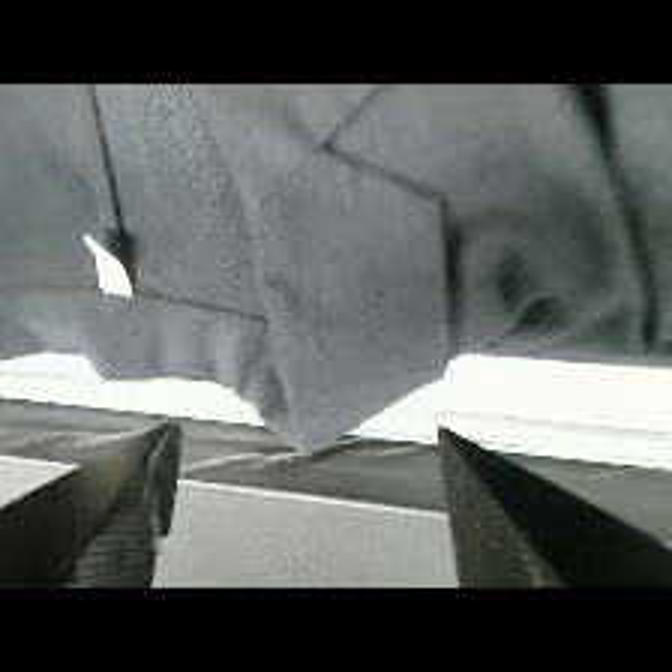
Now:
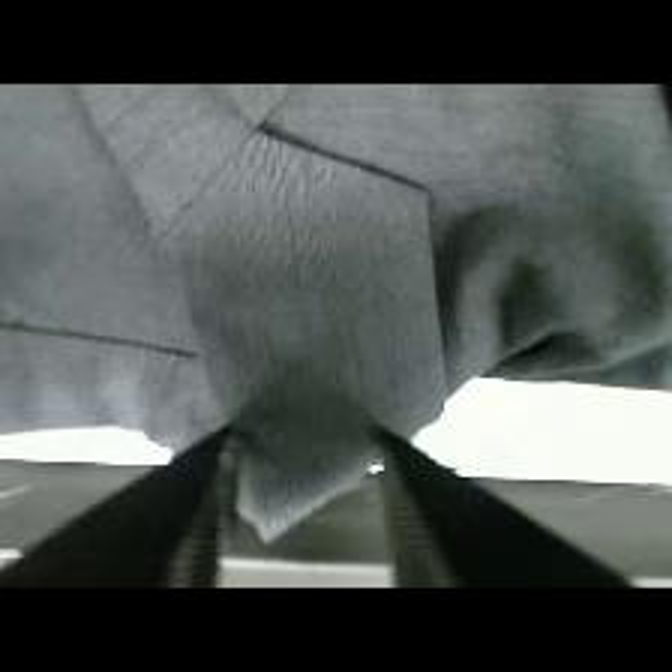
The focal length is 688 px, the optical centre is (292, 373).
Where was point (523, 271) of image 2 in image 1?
[514, 256]
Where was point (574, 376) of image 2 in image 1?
[560, 343]
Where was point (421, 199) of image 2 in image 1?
[435, 200]
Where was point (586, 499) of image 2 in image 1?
[598, 476]
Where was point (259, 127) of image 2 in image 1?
[321, 147]
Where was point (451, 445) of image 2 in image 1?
[477, 418]
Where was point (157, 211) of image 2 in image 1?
[246, 207]
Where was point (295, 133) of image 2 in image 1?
[343, 151]
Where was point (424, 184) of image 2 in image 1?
[437, 188]
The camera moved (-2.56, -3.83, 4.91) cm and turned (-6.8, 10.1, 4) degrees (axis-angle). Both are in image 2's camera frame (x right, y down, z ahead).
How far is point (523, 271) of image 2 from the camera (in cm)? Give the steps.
In image 1: (514, 256)
Lens distortion: small
Corrected for the turn = (514, 256) rotated by (6.8, -10.1, -4) degrees = (379, 165)
Parallax in x = 379 − 523 = -144 px
Pixels from centre = 379 − 292 = 87 px
Depth = (focal length × move right − pixels from centre × move ahead) ÷ parallax = (688 × (-2.56) − 87 × 4.91) ÷ (-144) = (-1761.28 − 427.17) ÷ (-144) = -2188.45 ÷ (-144) = 15.2 cm
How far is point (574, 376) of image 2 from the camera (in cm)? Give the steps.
In image 1: (560, 343)
Lens distortion: small
Corrected for the turn = (560, 343) rotated by (6.8, -10.1, -4) degrees = (425, 250)
Parallax in x = 425 − 574 = -149 px
Pixels from centre = 425 − 292 = 133 px
Depth = (focal length × move right − pixels from centre × move ahead) ÷ parallax = (688 × (-2.56) − 133 × 4.91) ÷ (-149) = (-1761.28 − 653.03) ÷ (-149) = -2414.31 ÷ (-149) = 16.2 cm
